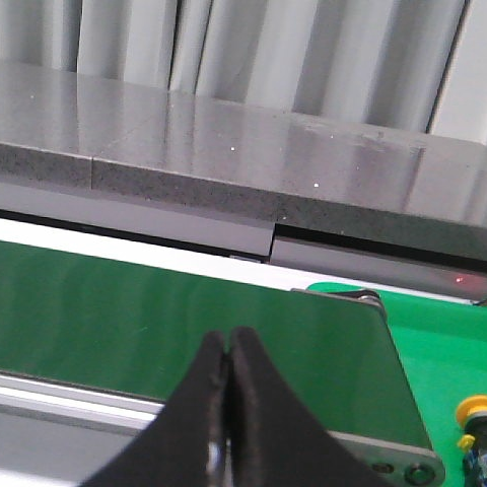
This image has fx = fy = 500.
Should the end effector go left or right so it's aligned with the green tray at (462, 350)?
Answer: Right
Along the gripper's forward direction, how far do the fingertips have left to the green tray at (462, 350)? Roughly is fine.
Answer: Around 33 cm
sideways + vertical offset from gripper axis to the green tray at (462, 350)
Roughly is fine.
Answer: 22 cm to the right / 21 cm down
